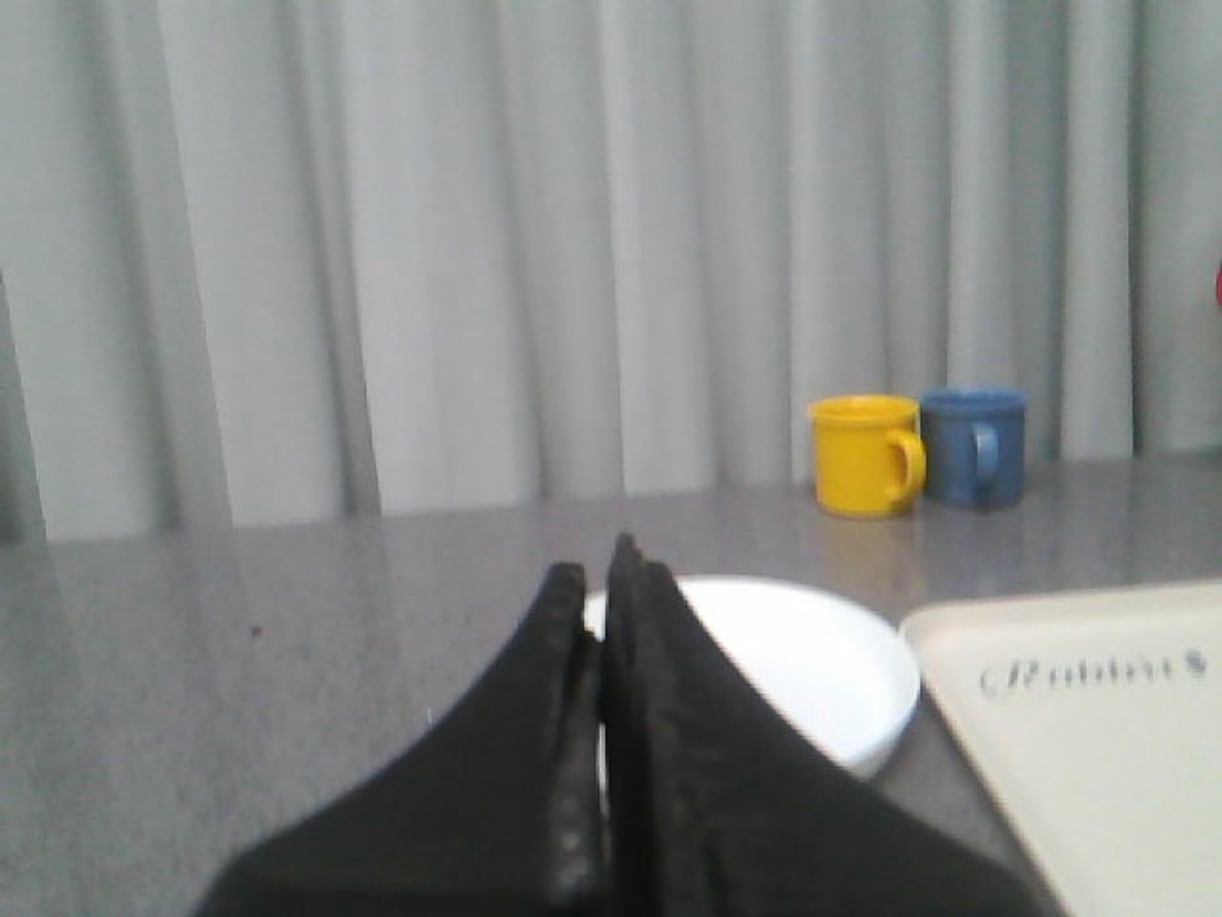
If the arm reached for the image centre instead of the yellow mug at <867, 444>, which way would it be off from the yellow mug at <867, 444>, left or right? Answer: left
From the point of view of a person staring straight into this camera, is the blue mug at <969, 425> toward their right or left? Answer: left
